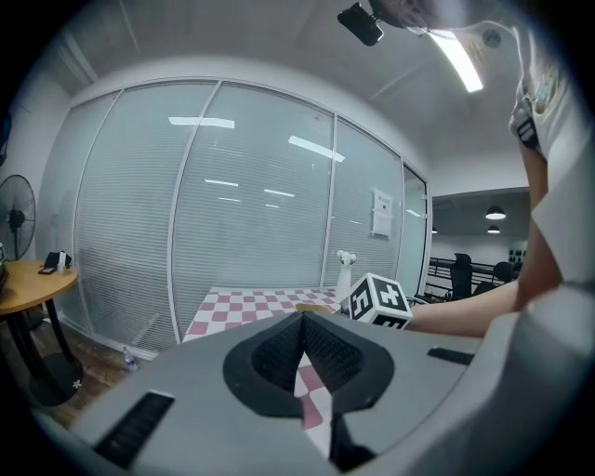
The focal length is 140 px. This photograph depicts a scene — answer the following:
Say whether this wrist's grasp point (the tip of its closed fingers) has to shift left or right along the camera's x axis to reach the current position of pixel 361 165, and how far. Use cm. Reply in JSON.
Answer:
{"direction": "right", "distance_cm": 57.8}

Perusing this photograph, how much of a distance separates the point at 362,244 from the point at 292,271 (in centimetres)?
69.6

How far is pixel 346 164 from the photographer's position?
3.658 ft

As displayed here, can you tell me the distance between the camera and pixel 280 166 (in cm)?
91.6

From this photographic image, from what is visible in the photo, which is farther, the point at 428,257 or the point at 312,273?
the point at 428,257

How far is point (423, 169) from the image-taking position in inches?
66.27

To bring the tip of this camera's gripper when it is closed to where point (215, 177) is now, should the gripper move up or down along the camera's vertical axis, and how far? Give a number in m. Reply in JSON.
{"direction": "up", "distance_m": 0.461}

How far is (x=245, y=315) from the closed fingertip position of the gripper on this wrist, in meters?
0.575

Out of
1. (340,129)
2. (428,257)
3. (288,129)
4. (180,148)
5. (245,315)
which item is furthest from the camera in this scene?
(428,257)

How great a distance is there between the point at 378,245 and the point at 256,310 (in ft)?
4.165

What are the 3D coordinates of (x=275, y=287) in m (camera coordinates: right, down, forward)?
(-0.166, 0.325, 0.941)

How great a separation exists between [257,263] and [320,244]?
0.484 m

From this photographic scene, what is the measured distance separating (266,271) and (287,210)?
0.439m

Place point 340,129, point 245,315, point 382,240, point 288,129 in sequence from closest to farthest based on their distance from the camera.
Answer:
point 245,315
point 288,129
point 340,129
point 382,240

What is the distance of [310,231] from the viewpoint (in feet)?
3.359

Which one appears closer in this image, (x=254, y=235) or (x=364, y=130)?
(x=254, y=235)

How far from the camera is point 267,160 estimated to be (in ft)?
2.886

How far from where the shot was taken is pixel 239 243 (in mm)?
852

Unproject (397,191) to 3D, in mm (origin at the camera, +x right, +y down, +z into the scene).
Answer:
(1149, -579, 1407)

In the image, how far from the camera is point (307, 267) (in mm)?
1031

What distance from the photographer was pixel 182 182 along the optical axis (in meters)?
0.693

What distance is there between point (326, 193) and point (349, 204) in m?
0.233

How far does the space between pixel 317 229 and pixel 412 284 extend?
6.216 feet

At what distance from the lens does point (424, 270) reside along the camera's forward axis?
71.92 inches

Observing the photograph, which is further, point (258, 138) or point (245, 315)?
point (258, 138)

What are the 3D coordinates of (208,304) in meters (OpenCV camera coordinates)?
(-0.436, 0.305, 0.572)

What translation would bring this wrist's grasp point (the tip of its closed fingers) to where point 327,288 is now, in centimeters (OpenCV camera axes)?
(20.5, 30.8, 91.2)
